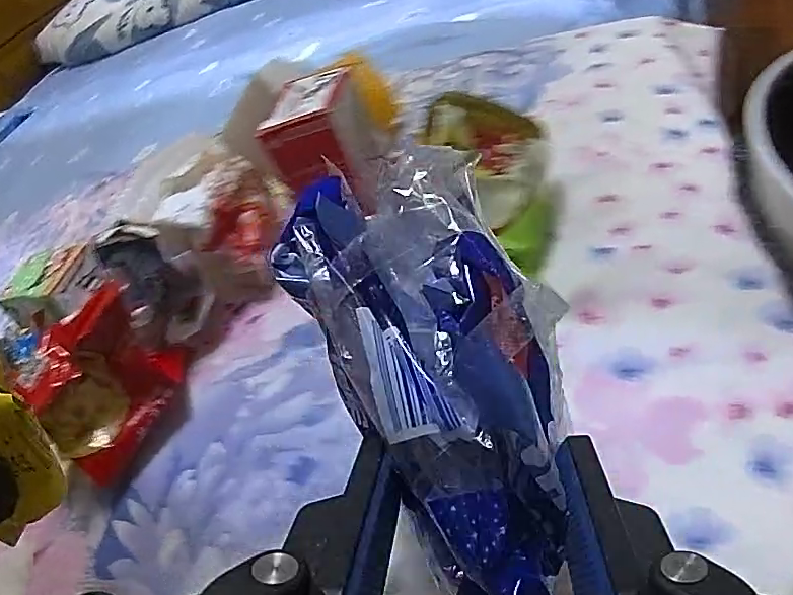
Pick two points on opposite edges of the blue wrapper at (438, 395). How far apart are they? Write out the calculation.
Physical size: about 3.7 cm
Edge pixels: (372, 431), (552, 333)
Apparent size = sqrt((552 - 372)^2 + (431 - 333)^2) = 205 px
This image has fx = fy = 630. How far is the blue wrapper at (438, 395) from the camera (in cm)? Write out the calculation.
Distance from the camera = focal length * physical size / apparent size = 630 * 3.7 / 205 = 11.4 cm
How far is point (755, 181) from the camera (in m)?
0.226
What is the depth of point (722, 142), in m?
0.275
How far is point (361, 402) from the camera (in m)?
0.112
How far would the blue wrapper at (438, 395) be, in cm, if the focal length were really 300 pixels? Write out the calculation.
Distance from the camera = focal length * physical size / apparent size = 300 * 3.7 / 205 = 5.4 cm
